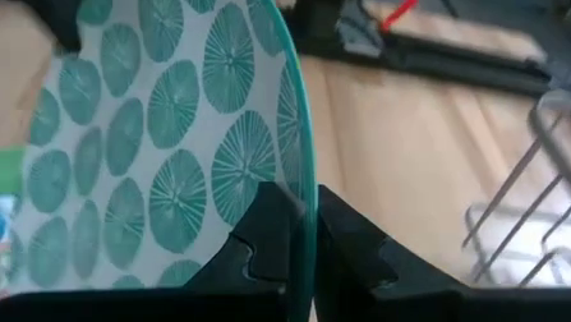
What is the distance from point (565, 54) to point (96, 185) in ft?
11.13

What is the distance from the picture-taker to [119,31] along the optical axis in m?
0.17

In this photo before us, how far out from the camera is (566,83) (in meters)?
0.56

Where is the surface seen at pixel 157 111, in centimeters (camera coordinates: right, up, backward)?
(-4.6, 1.8, -14.8)

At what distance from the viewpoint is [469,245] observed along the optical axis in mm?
353

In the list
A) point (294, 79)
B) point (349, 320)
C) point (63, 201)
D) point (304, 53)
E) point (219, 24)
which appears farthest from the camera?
point (304, 53)

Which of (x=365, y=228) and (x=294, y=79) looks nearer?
(x=365, y=228)

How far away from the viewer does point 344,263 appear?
0.232 feet

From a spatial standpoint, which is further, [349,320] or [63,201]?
[63,201]

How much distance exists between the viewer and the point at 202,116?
0.435 ft

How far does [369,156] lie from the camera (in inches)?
15.49

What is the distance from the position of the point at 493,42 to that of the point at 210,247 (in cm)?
65.6

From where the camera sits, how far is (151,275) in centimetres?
13.7

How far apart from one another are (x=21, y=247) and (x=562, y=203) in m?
0.46

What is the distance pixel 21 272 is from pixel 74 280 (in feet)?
0.14

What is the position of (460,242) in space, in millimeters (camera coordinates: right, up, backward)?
(145, -67, -353)

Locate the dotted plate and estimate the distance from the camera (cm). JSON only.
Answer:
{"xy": [180, 124], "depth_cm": 14.0}

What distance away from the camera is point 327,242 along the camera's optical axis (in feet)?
0.26
